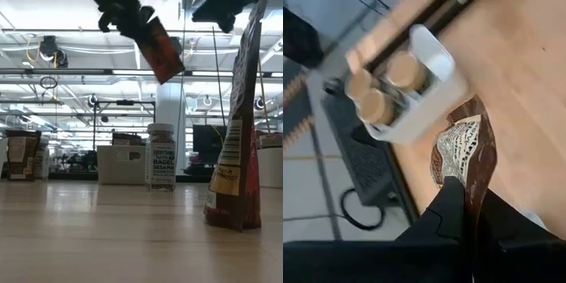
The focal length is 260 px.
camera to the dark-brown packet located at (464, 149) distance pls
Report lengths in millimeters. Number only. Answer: 98
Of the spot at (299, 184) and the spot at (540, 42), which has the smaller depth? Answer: spot at (540, 42)
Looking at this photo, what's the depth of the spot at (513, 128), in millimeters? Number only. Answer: 402
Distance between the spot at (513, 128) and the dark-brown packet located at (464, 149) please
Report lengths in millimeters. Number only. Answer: 331
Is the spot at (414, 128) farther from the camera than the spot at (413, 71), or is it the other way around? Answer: spot at (414, 128)
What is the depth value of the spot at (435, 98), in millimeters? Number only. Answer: 421
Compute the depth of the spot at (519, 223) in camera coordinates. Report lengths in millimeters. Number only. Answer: 63
